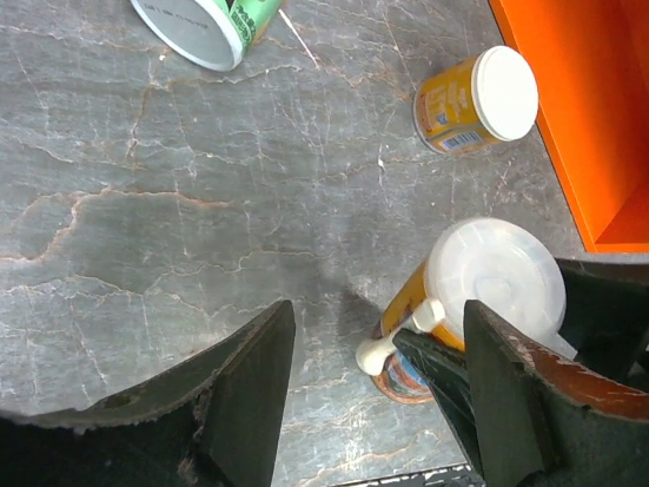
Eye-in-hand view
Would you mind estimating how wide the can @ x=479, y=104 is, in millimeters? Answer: About 63 millimeters across.
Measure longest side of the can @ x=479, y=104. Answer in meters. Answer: around 0.095 meters
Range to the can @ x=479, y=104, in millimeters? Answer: The depth is 316 millimeters.
